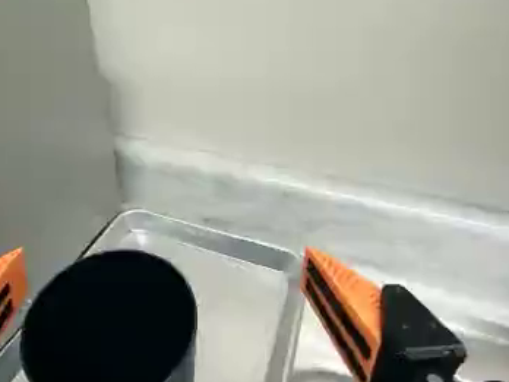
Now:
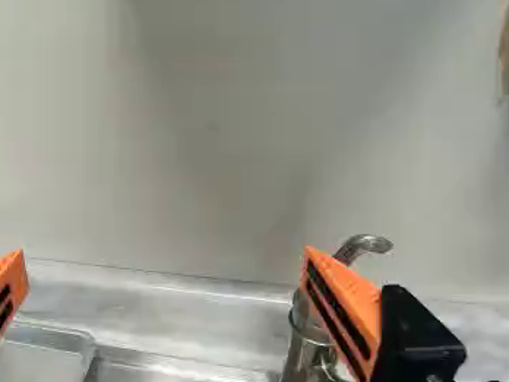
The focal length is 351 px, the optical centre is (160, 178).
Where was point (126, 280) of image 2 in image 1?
[360, 193]
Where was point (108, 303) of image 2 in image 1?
[325, 220]
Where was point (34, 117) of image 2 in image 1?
out of view
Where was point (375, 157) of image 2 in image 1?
out of view
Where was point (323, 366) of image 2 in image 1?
out of view
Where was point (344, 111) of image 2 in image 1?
out of view
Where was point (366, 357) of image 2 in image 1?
on the gripper
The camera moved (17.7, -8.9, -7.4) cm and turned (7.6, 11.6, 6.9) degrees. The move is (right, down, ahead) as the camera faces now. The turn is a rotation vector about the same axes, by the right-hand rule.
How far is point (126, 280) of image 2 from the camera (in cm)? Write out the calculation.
In image 1: (360, 193)
Lens distortion: small
Corrected for the turn = (360, 193) rotated by (-7.6, -11.6, -6.9) degrees = (279, 218)
Parallax in x = 279 - 126 = 153 px
Pixels from centre = 279 - 160 = 119 px
Depth = (focal length · move right - pixels from centre · move ahead) / parallax = (351 · 17.7 - 119 · (-7.4)) / 153 = (6212.7 - (-880.6)) / 153 = 7093.3 / 153 = 46.4 cm
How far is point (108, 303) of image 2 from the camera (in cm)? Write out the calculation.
In image 1: (325, 220)
Lens distortion: small
Corrected for the turn = (325, 220) rotated by (-7.6, -11.6, -6.9) degrees = (254, 248)
Parallax in x = 254 - 108 = 146 px
Pixels from centre = 254 - 160 = 94 px
Depth = (focal length · move right - pixels from centre · move ahead) / parallax = (351 · 17.7 - 94 · (-7.4)) / 146 = (6212.7 - (-695.6)) / 146 = 6908.3 / 146 = 47.3 cm
